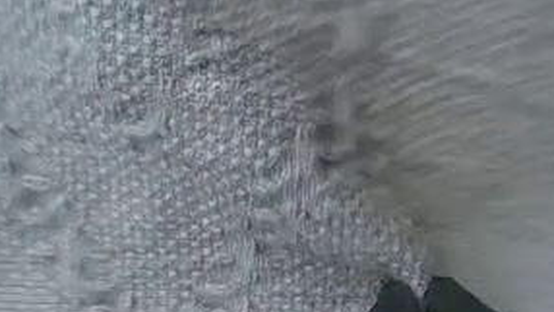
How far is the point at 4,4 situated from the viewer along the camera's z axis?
4.06 inches

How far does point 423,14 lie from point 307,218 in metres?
0.040

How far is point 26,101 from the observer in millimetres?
106

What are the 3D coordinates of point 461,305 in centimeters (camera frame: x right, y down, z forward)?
(2.7, 2.1, 8.6)

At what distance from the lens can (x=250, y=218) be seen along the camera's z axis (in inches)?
4.28

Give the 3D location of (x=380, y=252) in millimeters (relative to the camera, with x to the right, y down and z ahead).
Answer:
(19, 17, 109)

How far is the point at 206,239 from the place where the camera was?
0.360 ft

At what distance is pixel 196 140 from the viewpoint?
0.107m

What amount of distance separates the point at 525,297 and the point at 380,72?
0.051 m

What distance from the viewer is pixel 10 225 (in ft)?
0.360

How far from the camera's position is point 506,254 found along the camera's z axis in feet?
0.364

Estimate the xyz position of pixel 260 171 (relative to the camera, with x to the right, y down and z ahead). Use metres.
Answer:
(-0.002, 0.003, 0.108)

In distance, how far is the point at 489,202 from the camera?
11.0 centimetres

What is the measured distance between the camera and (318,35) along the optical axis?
4.10 inches

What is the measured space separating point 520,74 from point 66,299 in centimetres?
8.7

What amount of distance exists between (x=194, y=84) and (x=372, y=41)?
3.0 cm

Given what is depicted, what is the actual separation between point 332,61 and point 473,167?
0.031 m

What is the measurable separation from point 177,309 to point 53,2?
0.053 m
